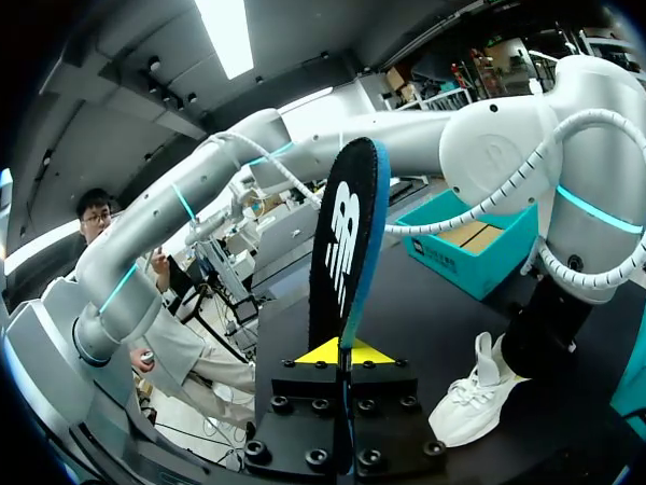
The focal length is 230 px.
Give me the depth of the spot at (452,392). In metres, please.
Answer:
0.25m
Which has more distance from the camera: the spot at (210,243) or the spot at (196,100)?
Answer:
The spot at (196,100)
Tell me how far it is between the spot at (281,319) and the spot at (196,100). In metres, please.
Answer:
4.21m
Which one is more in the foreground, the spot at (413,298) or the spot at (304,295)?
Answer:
The spot at (413,298)
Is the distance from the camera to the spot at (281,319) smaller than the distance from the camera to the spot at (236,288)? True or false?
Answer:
True
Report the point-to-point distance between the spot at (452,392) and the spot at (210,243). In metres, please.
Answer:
2.11m
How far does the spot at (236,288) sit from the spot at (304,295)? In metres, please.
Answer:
1.42m
